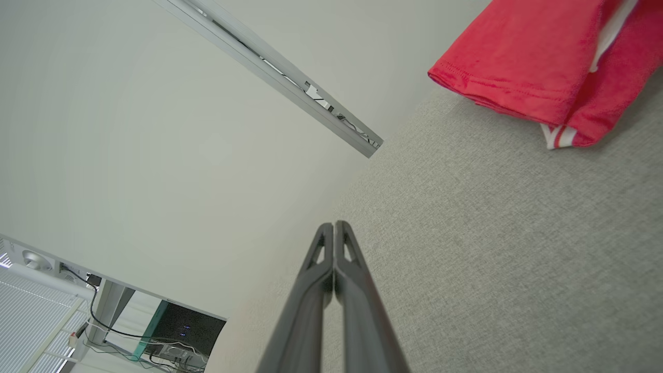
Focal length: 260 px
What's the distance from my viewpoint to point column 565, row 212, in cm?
14.3 centimetres
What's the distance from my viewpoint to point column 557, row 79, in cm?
15.1 centimetres
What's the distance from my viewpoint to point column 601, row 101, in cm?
14.0 centimetres
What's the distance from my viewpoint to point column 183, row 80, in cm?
55.7 centimetres
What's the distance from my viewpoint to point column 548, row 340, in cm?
12.1 centimetres
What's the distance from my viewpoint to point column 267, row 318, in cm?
43.1 centimetres
